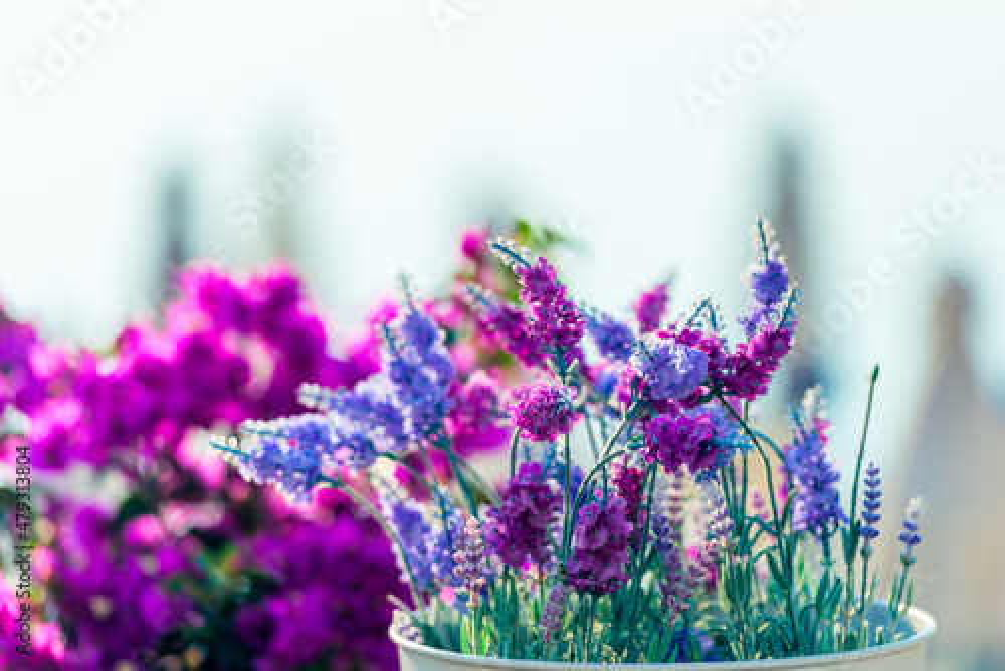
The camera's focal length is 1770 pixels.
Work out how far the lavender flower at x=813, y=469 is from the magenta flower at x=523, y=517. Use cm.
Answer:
Around 16.3 cm
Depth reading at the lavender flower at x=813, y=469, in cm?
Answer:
Around 89.8 cm
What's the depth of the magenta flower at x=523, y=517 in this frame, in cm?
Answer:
Around 83.2 cm
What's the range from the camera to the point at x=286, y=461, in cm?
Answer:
Around 88.7 cm
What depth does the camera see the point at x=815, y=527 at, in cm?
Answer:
Around 89.7 cm
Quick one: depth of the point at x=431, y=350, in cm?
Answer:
Around 93.5 cm
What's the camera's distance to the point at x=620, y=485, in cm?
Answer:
Around 85.7 cm
